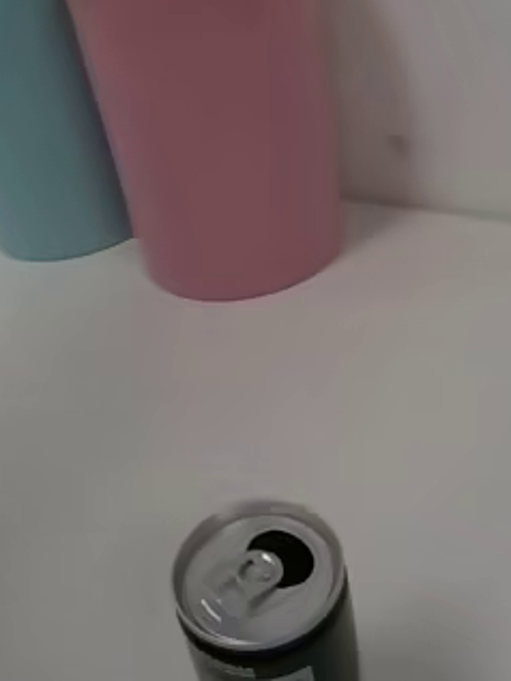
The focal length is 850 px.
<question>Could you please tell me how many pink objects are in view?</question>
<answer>There is one pink object in view.</answer>
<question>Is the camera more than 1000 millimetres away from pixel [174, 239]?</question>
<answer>No</answer>
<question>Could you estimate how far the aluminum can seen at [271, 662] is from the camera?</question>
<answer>242 millimetres</answer>
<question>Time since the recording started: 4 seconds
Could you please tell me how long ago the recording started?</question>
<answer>The recording started 4 seconds ago.</answer>
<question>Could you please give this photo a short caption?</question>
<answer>Opened can on a white surface</answer>
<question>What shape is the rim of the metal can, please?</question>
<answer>Round</answer>
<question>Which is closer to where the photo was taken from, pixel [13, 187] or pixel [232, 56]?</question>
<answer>Pixel [232, 56]</answer>
